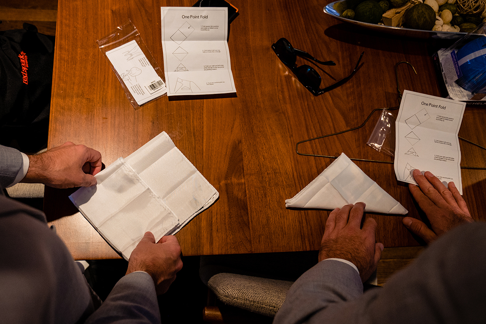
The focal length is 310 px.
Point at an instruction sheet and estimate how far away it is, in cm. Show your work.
Position in the image: (428, 137)
Edges: (425, 94), (435, 175)
Apparent size = sqrt((435 - 425)^2 + (175 - 94)^2) = 82 px
True size ≈ 16.3 cm
Distance = focal length * true size / apparent size = 310 * 16.3 / 82 = 61.6 cm
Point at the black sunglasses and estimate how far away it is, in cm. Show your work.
Position in the image: (305, 69)
Edges: (271, 47), (340, 85)
Apparent size = sqrt((340 - 271)^2 + (85 - 47)^2) = 79 px
True size ≈ 15.8 cm
Distance = focal length * true size / apparent size = 310 * 15.8 / 79 = 62.0 cm
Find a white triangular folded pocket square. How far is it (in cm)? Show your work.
Position in the image: (345, 190)
Edges: (286, 199), (408, 211)
Apparent size = sqrt((408 - 286)^2 + (211 - 199)^2) = 123 px
True size ≈ 22.6 cm
Distance = focal length * true size / apparent size = 310 * 22.6 / 123 = 57.0 cm
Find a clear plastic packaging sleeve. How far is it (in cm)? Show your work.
Position in the image: (120, 41)
Edges: (116, 28), (150, 100)
Apparent size = sqrt((150 - 116)^2 + (100 - 28)^2) = 80 px
True size ≈ 15.5 cm
Distance = focal length * true size / apparent size = 310 * 15.5 / 80 = 60.1 cm
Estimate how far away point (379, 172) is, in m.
0.606
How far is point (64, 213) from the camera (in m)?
0.516
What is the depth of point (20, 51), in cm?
62.2
